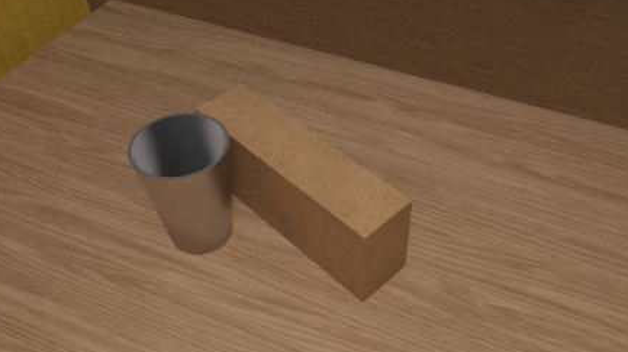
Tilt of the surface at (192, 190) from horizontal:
84°
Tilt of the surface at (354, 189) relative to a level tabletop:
0°
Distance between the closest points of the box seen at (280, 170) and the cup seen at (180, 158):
1.1 cm
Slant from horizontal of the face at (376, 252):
90°
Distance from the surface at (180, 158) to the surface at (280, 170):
10.7 cm
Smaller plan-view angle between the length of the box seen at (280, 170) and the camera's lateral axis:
47°
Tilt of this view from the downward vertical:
45°
